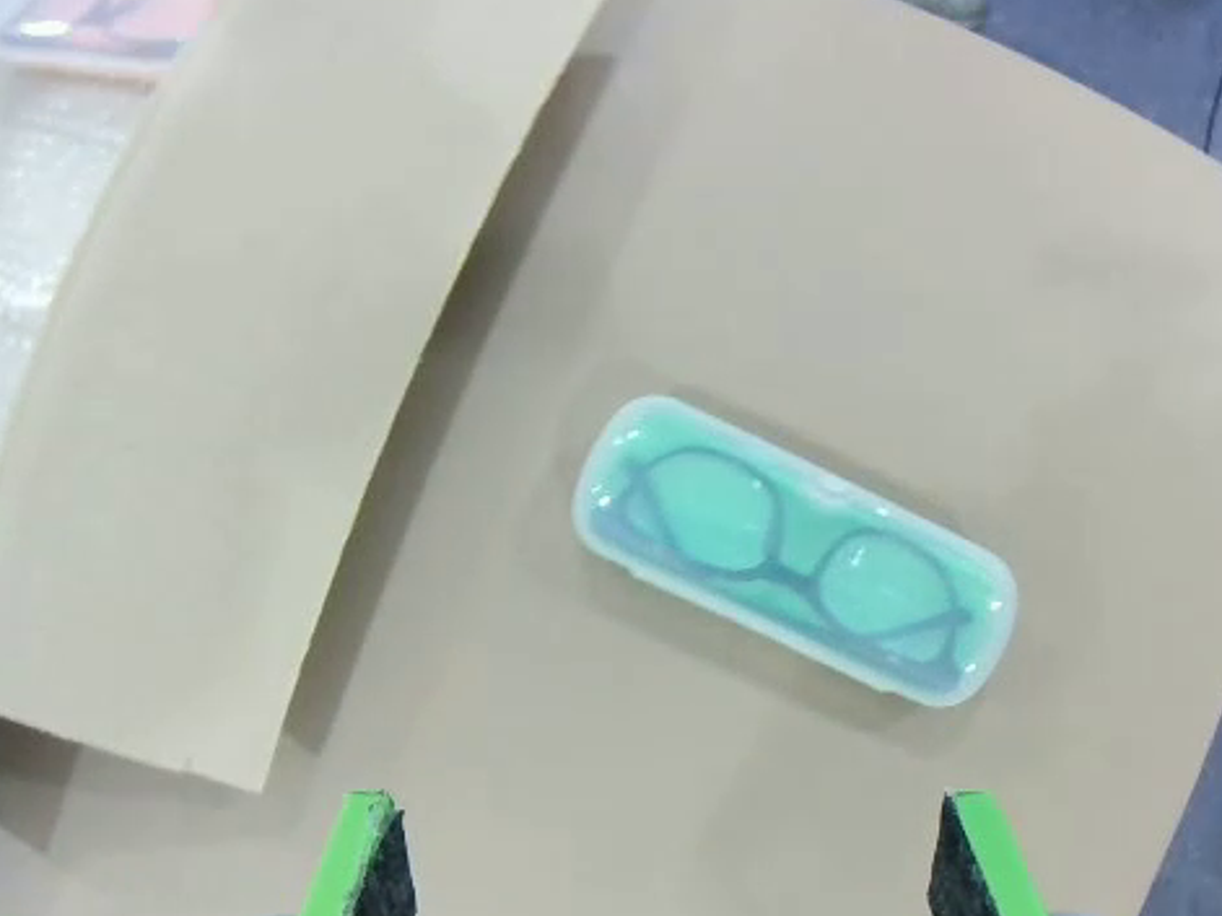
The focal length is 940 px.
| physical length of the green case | 6.4 inches |
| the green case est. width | 2.5 inches |
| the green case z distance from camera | 12.9 inches |
